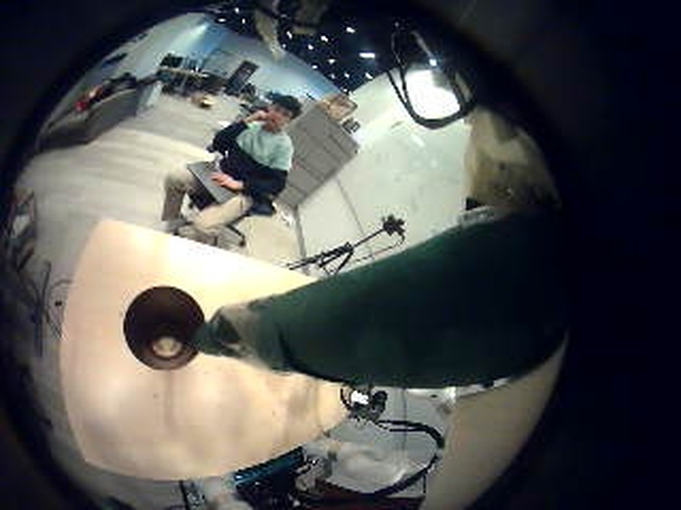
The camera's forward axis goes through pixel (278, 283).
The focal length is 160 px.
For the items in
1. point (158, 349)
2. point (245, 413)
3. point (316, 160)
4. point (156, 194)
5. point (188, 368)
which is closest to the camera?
point (158, 349)

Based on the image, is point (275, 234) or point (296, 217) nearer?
point (275, 234)

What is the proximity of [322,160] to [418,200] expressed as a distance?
4.083ft

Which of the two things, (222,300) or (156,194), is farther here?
(156,194)

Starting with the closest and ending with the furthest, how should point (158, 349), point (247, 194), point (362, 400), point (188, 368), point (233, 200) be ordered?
1. point (158, 349)
2. point (362, 400)
3. point (188, 368)
4. point (233, 200)
5. point (247, 194)

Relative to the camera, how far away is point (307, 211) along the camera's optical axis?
6.877 ft

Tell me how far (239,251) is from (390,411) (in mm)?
1893

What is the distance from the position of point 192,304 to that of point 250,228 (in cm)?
158.6

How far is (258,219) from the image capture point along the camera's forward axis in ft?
5.856

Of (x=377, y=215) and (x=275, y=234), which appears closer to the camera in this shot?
(x=377, y=215)

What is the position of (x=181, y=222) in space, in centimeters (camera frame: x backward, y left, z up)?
(-111.0, 80.6, 49.6)

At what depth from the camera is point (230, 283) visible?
1.748ft

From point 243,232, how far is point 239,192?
2.124 ft

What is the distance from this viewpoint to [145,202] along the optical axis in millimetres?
978

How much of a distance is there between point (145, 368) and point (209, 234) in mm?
692

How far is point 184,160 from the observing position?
1.360 meters

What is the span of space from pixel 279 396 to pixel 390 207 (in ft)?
5.266

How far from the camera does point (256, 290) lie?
59.1cm

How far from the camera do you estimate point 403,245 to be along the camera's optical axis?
1044 millimetres

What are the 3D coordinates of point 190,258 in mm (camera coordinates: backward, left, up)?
(-468, 294, 80)

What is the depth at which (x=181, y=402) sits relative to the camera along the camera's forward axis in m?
0.304

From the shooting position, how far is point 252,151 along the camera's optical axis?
783mm

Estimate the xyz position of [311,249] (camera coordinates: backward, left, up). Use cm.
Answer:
(-189.7, -36.9, 40.8)
